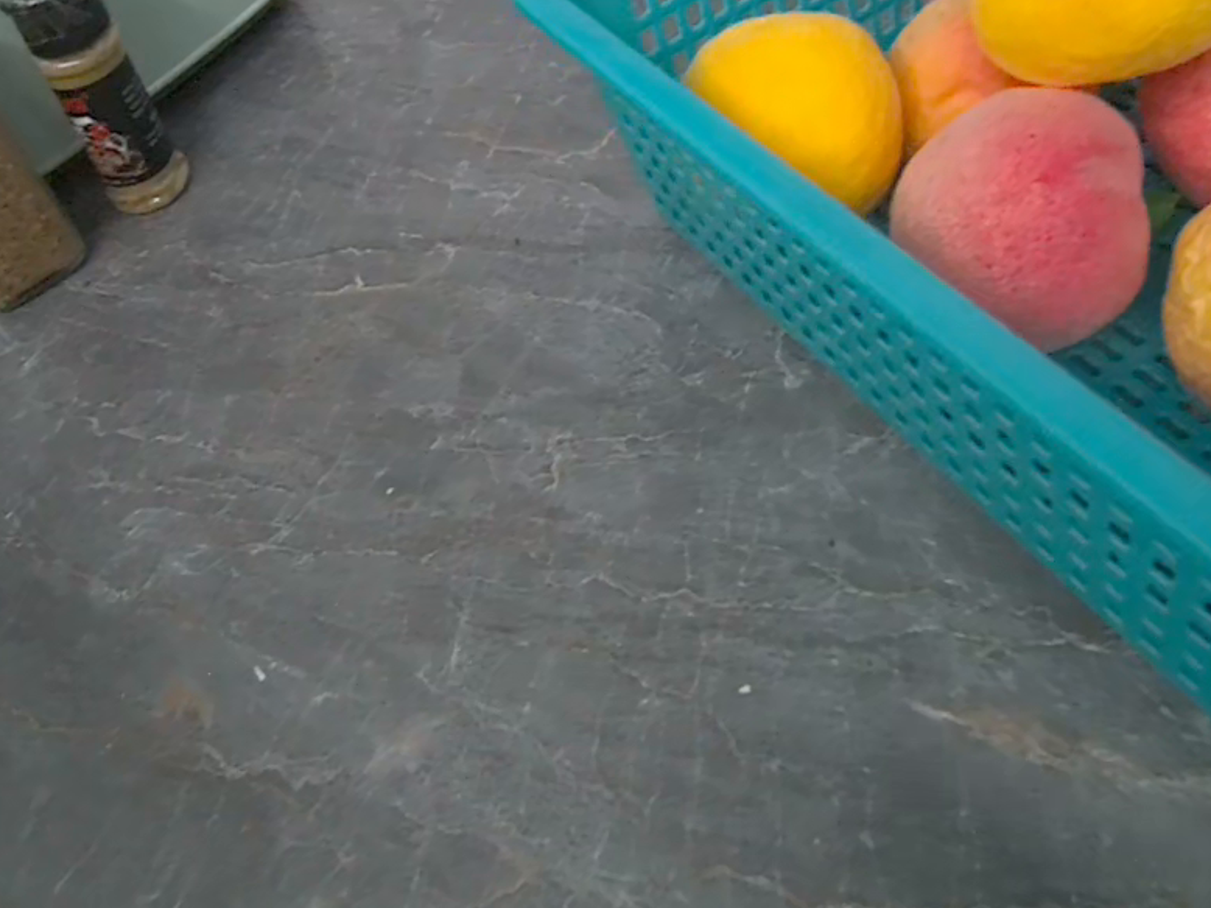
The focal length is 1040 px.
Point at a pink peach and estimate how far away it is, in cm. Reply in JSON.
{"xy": [1026, 221], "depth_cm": 28.3}
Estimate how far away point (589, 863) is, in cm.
27.4
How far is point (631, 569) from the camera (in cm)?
32.5
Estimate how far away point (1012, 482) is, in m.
0.27
